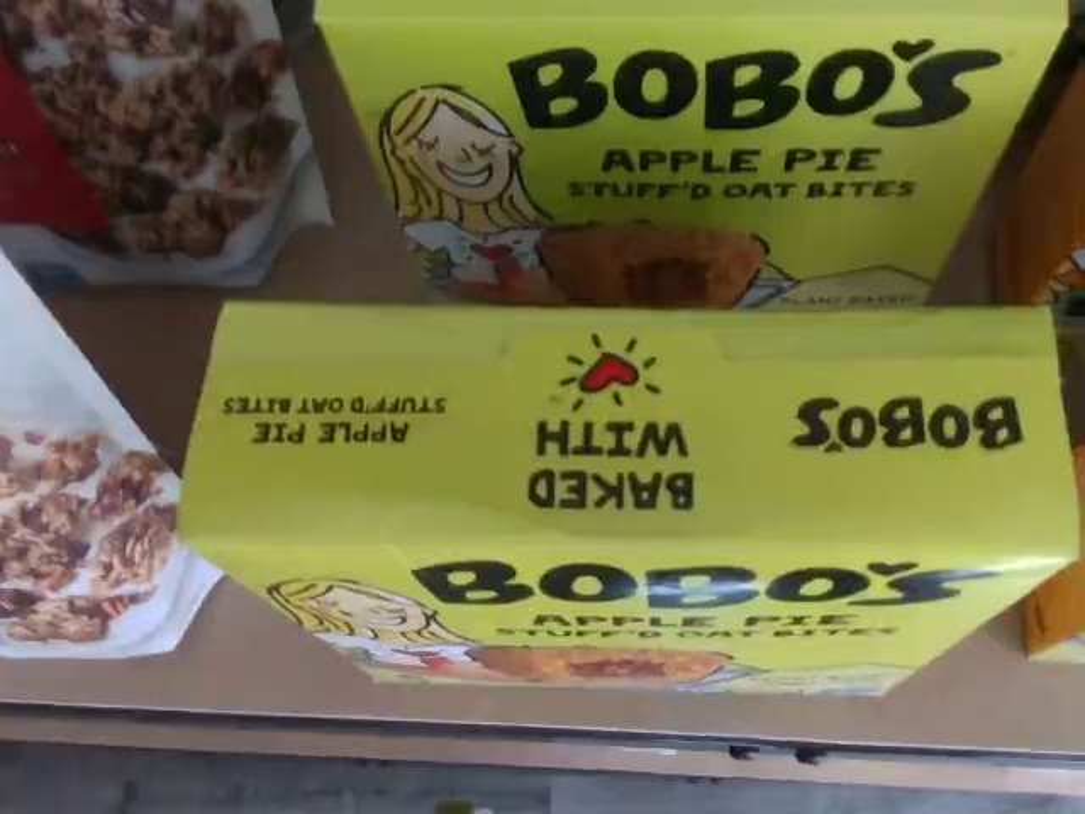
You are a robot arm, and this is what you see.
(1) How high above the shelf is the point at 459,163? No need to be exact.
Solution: ~0.10 metres
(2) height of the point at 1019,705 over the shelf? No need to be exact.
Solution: ~0.00 metres
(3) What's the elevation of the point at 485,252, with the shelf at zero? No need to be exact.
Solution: ~0.06 metres
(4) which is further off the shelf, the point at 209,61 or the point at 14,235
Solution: The point at 209,61
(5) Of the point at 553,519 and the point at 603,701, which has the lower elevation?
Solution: The point at 603,701
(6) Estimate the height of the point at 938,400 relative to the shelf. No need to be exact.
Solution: ~0.15 metres
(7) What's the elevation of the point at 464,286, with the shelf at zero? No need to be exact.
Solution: ~0.04 metres
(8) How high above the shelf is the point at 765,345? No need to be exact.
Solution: ~0.15 metres
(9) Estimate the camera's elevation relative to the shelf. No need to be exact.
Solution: ~0.32 metres
